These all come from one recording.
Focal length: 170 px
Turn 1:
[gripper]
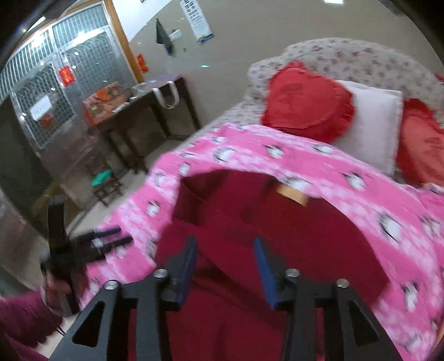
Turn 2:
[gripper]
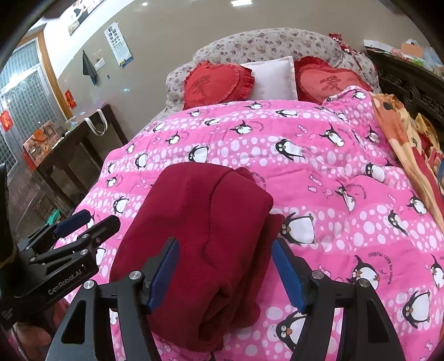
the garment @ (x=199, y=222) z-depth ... 19.7 cm
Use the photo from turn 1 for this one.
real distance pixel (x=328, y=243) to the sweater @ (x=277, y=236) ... 7.5 cm
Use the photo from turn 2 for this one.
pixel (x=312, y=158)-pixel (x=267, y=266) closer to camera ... pixel (x=267, y=266)
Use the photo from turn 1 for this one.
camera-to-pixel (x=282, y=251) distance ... 21.9 cm
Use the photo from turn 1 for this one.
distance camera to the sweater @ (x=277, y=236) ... 23.3 cm
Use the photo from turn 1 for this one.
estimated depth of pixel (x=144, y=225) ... 37.8 cm
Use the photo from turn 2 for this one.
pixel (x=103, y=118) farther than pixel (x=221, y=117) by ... 86.3 cm
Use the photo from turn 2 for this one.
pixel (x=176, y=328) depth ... 9.5 cm
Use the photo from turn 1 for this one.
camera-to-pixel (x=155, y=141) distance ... 230.7 cm
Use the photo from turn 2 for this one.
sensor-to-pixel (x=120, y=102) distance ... 134.0 cm
